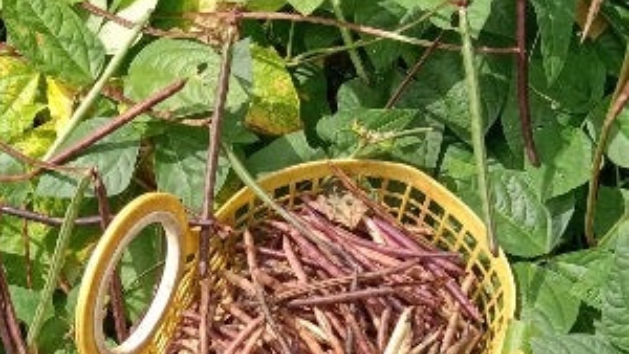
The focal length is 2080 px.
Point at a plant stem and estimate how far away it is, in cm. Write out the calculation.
Pixel: (476, 126)
Opposite edges: (462, 1), (493, 254)
Apparent size = sqrt((493 - 462)^2 + (254 - 1)^2) = 255 px
Physical size: about 17.0 cm
Depth = focal length * physical size / apparent size = 2080 * 17.0 / 255 = 138.7 cm
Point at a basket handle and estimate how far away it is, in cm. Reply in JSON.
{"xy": [105, 271], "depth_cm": 131.8}
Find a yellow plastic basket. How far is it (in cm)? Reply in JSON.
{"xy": [181, 290], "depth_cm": 145.4}
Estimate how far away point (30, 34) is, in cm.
140.8
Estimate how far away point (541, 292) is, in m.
1.420
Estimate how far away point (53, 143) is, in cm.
144.6
